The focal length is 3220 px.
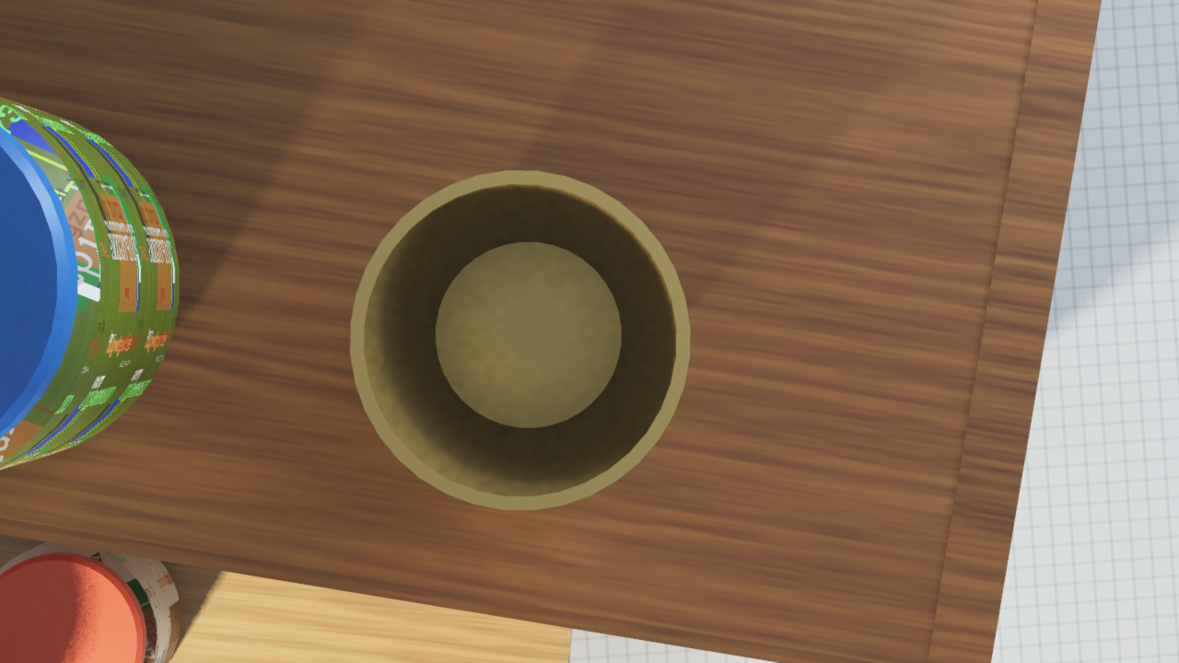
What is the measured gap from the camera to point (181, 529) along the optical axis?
0.790 m

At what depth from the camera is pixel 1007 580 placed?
4.435ft

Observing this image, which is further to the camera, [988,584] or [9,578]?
[9,578]

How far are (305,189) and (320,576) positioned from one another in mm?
95

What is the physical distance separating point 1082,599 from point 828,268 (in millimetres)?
596

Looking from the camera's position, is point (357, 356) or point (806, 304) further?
point (806, 304)

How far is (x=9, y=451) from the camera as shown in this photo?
2.156ft

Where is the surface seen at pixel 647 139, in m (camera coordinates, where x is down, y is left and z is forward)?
(-0.047, -0.014, 0.789)

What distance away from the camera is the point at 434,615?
4.434ft

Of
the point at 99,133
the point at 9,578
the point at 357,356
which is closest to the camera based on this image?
the point at 357,356

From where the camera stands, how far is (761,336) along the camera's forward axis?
31.08 inches

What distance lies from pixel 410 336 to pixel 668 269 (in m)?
0.083

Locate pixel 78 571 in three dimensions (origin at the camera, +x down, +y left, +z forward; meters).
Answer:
(0.093, 0.198, 1.250)

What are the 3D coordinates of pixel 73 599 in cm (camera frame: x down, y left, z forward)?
(10.4, 20.0, 125.0)

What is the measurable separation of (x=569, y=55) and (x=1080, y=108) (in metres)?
0.126

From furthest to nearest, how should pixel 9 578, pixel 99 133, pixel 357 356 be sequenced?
pixel 9 578 > pixel 99 133 > pixel 357 356

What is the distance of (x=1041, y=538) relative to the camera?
4.434 feet

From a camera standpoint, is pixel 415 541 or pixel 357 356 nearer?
pixel 357 356

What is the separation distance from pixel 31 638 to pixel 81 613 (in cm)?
2.2

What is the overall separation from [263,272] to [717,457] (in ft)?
0.394

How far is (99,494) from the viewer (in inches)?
31.11

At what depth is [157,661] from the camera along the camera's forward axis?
128.6 cm

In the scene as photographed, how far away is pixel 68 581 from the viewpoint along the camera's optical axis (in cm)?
125.0
